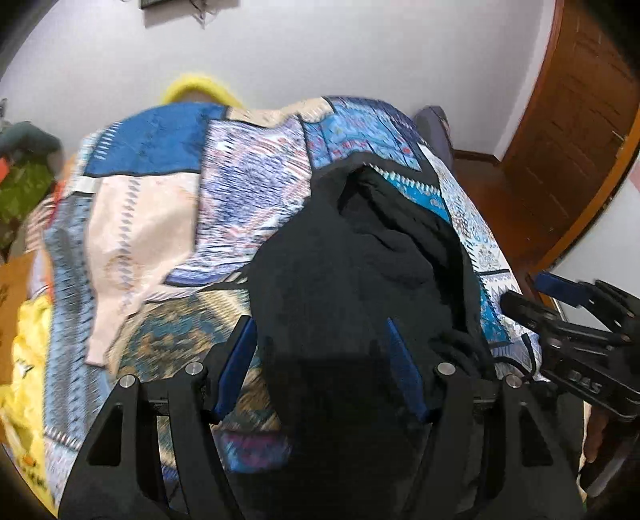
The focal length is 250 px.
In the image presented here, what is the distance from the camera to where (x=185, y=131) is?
312 millimetres

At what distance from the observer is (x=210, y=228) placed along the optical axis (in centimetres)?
30.5

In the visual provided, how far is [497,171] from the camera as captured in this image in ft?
4.80

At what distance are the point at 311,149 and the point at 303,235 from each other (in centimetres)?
20.0

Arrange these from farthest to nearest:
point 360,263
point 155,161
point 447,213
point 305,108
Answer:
point 305,108
point 447,213
point 155,161
point 360,263

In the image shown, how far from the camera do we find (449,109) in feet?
3.72

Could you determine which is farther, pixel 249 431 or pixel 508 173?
pixel 508 173

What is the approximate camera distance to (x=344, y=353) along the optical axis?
0.15 metres

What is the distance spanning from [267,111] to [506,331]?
21.42 inches

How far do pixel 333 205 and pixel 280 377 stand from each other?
0.492 ft

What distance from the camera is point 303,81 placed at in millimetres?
907

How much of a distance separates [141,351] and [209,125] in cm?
35.2

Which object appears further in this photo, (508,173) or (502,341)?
(508,173)

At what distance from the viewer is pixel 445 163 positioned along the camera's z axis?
111.2 cm

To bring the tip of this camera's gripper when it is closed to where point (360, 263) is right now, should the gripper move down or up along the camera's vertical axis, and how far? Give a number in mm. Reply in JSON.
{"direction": "up", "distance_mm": 30}

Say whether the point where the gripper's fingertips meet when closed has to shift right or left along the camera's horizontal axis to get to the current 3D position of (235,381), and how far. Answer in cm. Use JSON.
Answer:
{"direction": "left", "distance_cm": 3.1}

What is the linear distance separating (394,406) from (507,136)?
6.762ft

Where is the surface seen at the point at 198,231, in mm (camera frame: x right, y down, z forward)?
(-162, -34, 294)

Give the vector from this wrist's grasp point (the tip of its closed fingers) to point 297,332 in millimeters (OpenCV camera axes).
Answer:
(-15, 15, 30)

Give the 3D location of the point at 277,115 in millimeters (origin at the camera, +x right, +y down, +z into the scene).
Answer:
(-81, -267, 402)

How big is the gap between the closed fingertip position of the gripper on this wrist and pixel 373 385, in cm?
6.0

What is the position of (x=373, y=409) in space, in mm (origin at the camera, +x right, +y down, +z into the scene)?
(33, 96, 131)

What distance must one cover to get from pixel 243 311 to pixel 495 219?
1463 millimetres

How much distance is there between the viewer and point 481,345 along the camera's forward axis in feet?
0.52

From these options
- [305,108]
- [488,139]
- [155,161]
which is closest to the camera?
[155,161]

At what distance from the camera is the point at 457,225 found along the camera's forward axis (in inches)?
13.42

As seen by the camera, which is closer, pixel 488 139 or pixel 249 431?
pixel 249 431
